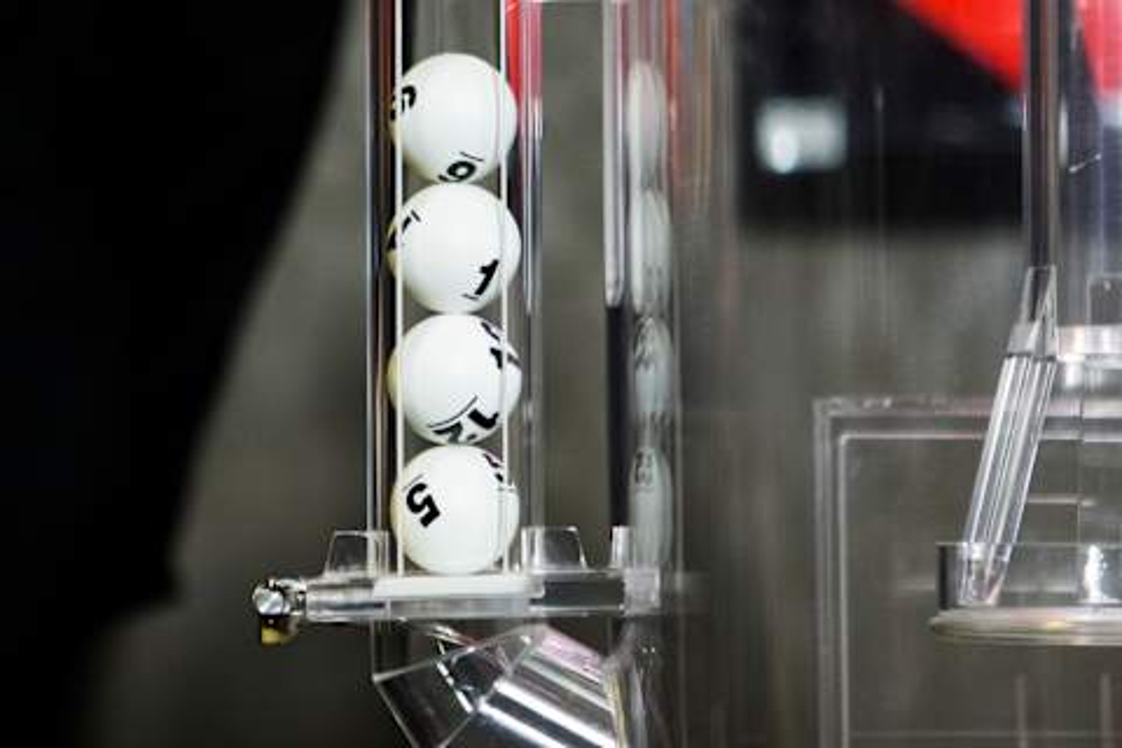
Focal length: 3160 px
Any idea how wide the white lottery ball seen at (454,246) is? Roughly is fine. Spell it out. Forty millimetres.
